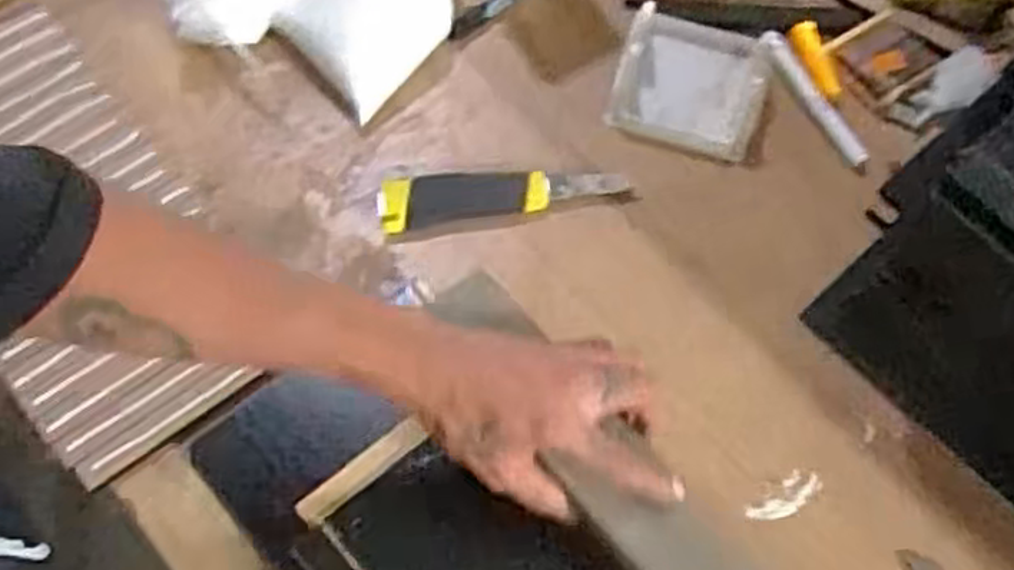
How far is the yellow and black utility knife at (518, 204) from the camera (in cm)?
71.1
